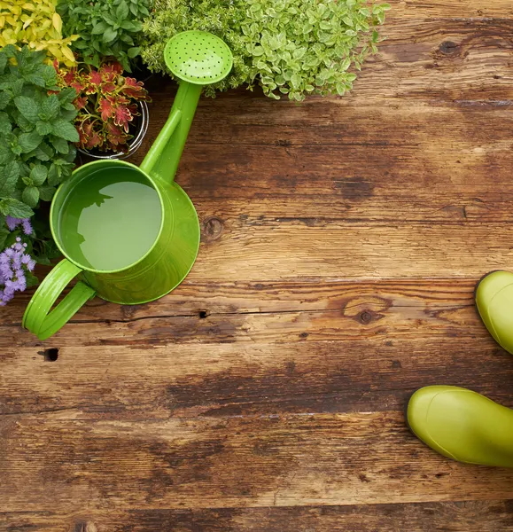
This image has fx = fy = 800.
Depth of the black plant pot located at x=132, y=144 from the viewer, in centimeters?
Around 111 cm
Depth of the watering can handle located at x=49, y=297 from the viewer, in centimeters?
Around 95 cm
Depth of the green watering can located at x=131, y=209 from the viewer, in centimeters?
Around 105 cm
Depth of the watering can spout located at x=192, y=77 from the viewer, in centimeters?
Around 98 cm
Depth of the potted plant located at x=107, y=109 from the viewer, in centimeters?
Around 101 cm
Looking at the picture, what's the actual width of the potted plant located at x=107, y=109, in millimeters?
Around 129 mm
